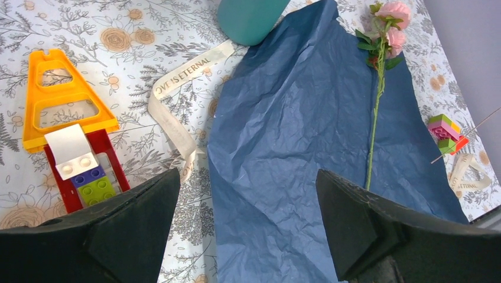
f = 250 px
To get the toy more centred, should the arm rotate the camera a bit right?
no
Is a right pan the correct fix for the toy being off-centre?
no
